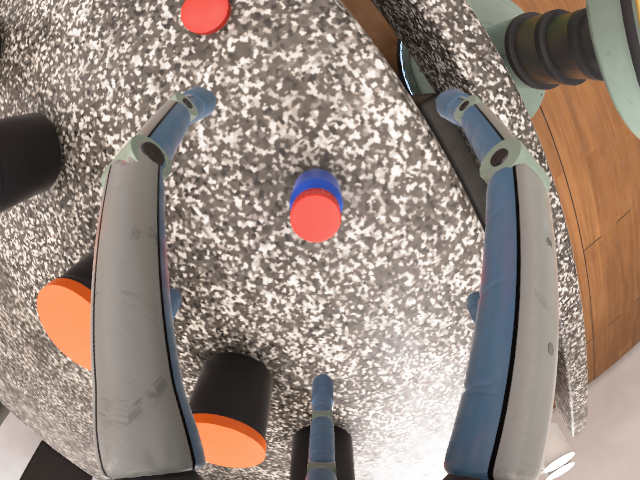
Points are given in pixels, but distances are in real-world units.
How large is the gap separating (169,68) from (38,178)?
179 mm

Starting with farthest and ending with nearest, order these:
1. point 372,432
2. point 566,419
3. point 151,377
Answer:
point 566,419
point 372,432
point 151,377

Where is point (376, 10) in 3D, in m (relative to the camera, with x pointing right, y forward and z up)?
(0.181, 0.837, 0.735)

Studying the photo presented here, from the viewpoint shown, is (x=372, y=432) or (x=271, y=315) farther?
(x=372, y=432)

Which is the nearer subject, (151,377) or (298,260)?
(151,377)

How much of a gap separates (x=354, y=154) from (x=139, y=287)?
0.253m

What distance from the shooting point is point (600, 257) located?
119.8cm

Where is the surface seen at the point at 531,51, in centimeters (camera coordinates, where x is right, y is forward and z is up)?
(36.9, 40.8, 32.9)

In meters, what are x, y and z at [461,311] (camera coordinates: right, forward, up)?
(0.167, 0.347, -0.084)

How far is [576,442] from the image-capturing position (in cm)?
138.1

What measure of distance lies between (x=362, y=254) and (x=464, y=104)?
0.732 ft

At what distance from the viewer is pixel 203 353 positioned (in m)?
0.376

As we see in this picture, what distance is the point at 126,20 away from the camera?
0.715 feet

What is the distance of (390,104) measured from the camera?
258 millimetres

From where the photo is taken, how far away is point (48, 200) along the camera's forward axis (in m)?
0.291

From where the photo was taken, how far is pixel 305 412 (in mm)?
423

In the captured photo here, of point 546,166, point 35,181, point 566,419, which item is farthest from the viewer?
point 566,419

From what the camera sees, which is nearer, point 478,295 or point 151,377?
point 151,377

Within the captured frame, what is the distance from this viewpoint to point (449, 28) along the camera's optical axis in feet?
0.901

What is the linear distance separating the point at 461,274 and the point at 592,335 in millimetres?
1957

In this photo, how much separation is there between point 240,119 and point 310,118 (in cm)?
6.2

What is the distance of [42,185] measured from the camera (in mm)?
252

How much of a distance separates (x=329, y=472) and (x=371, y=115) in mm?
261
